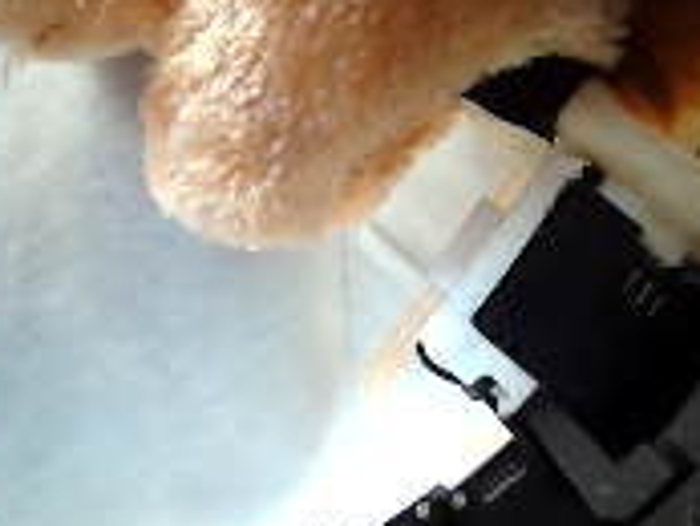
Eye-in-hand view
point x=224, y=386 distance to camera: 83 mm
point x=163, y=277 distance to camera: 65 mm
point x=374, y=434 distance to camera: 161 mm
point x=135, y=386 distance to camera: 59 mm
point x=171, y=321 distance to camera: 68 mm
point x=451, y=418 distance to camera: 132 mm
